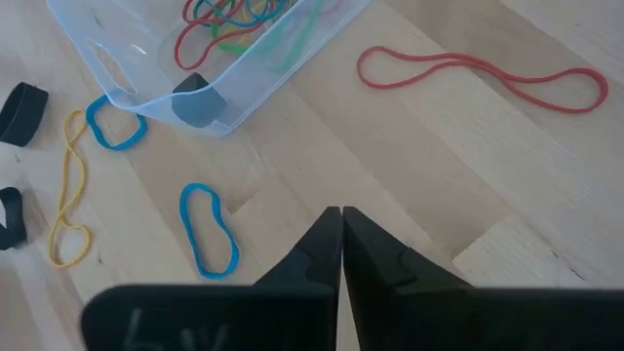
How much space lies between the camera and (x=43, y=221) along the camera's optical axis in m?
0.28

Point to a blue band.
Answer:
[210, 229]

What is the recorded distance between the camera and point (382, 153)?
209mm

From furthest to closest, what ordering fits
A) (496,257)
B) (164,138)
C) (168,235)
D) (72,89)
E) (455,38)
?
(72,89) > (164,138) > (168,235) > (455,38) > (496,257)

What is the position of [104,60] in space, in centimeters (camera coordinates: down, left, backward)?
(-8.2, 14.9, -22.7)

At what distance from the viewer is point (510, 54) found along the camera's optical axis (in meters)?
0.20

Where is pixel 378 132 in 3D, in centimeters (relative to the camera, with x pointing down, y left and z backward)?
(-2.9, -4.5, -21.3)

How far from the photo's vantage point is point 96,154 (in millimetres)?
275

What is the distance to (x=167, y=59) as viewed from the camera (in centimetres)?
27.5

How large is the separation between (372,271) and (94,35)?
253 mm

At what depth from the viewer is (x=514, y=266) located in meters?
0.18

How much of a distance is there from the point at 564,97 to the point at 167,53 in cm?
29.8

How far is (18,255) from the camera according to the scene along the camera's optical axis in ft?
0.90

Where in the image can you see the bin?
(108, 58)

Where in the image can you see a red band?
(488,70)

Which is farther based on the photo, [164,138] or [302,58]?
[164,138]

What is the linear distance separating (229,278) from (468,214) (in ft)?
0.53

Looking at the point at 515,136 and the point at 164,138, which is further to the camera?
the point at 164,138

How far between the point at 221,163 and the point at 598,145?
0.24 meters

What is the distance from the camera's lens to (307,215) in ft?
0.70
